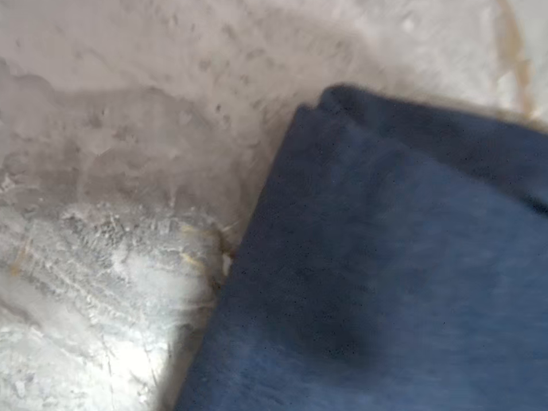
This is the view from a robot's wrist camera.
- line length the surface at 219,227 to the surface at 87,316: 2.1 inches
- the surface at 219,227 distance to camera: 5.2 inches
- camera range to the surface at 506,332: 5.5 inches
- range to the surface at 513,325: 5.5 inches
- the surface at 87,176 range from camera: 4.5 inches
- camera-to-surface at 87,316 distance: 4.8 inches
